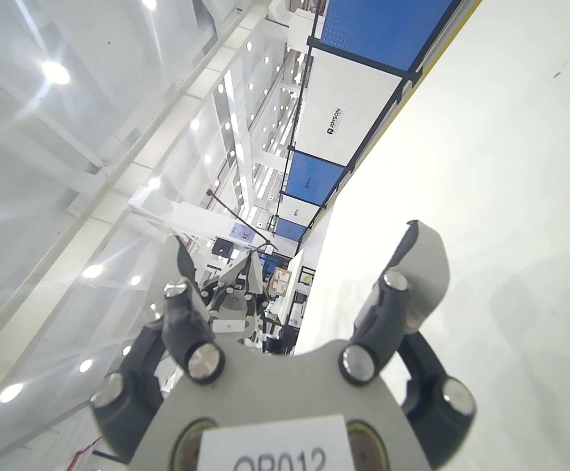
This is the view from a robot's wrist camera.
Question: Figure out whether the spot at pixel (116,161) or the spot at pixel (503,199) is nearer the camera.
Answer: The spot at pixel (503,199).

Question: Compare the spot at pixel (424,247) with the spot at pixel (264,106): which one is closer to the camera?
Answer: The spot at pixel (424,247).

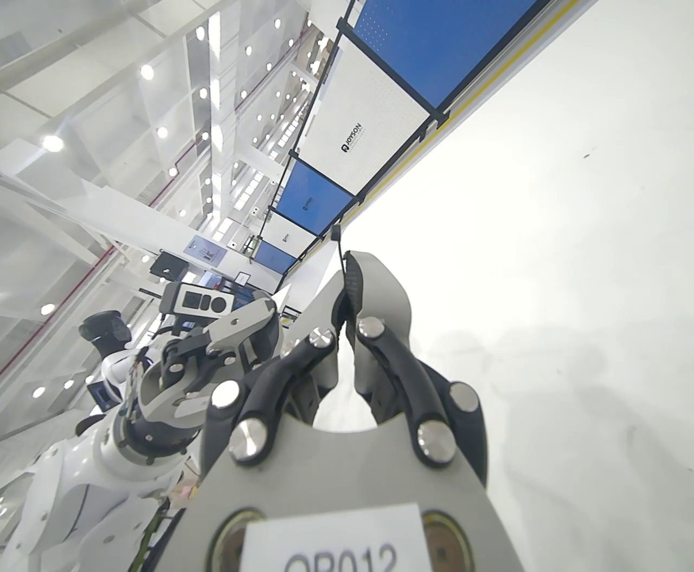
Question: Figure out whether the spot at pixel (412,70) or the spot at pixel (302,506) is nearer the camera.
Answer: The spot at pixel (302,506).

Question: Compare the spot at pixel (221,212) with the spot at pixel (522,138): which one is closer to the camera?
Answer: The spot at pixel (522,138).

